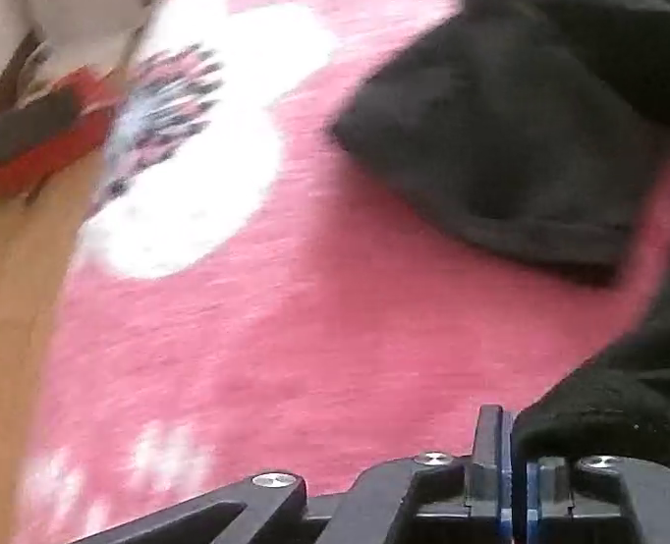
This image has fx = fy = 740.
the spot at <667, 52> depth (millimeters) = 296
depth excess of the spot at <195, 82> over the spot at <111, 414> (millimeters) = 127
more distant: the spot at <551, 111> or the spot at <587, 283> = spot at <551, 111>
point-to-point distance the spot at <461, 234>–the spot at <111, 414> (millimeters) = 145
estimated depth of the spot at <461, 234> (millimeters) = 266
3D distance between the spot at <587, 283> and the spot at <667, 52> (millimeters) = 129
